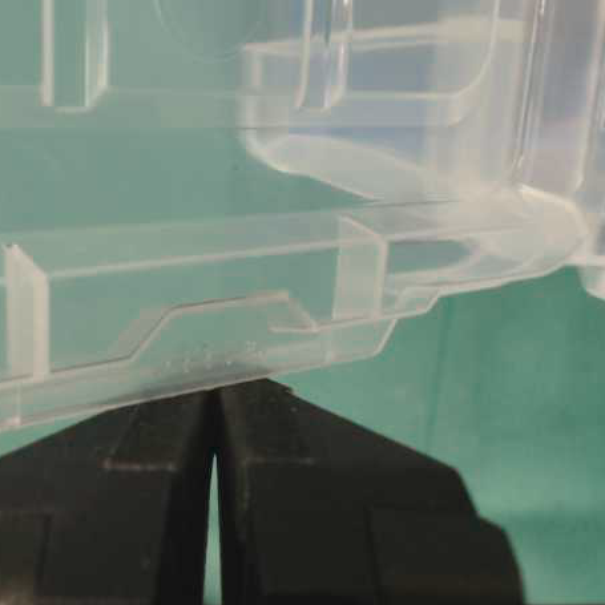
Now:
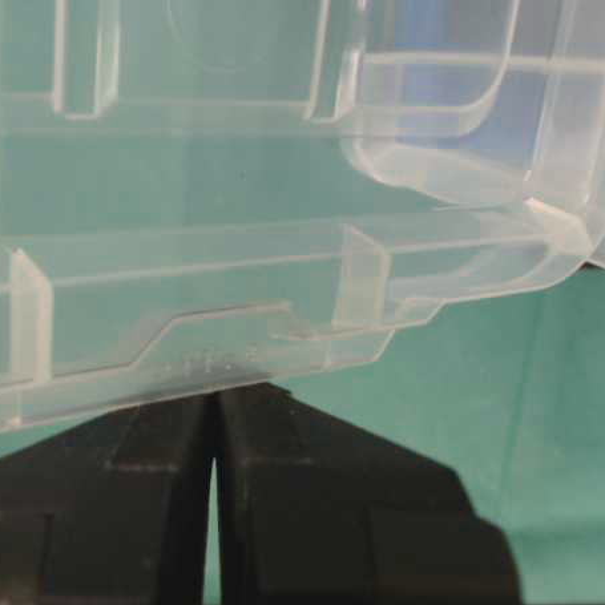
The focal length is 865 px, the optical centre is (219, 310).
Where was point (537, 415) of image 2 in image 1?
[454, 407]
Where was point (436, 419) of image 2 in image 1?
[350, 409]
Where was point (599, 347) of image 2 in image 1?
[513, 340]
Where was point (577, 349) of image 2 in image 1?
[491, 341]
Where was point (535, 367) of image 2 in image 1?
[449, 359]
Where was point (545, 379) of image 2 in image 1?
[460, 371]
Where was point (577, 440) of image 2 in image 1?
[496, 433]
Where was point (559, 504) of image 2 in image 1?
[480, 497]
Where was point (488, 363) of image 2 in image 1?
[401, 354]
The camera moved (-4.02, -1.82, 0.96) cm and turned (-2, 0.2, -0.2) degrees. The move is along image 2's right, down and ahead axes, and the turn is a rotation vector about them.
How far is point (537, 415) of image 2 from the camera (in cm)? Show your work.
Same point in image 1: (454, 407)
Lens distortion: small
With the camera's turn undone = (454, 407) rotated by (2, -0.2, 0.2) degrees = (450, 377)
Shift in x = 450 - 537 = -87 px
Pixels from centre = 450 - 219 = 231 px
Depth = (focal length · move right - pixels from centre · move ahead) / shift = (865 · (-4.02) - 231 · 0.96) / (-87) = (-3477.3 - 221.76) / (-87) = -3699.06 / (-87) = 42.5 cm
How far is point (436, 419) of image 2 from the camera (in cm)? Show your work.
Same point in image 1: (350, 409)
Lens distortion: small
With the camera's turn undone = (350, 409) rotated by (2, -0.2, 0.2) degrees = (346, 379)
Shift in x = 346 - 436 = -90 px
Pixels from centre = 346 - 219 = 127 px
Depth = (focal length · move right - pixels from centre · move ahead) / shift = (865 · (-4.02) - 127 · 0.96) / (-90) = (-3477.3 - 121.92) / (-90) = -3599.22 / (-90) = 40.0 cm
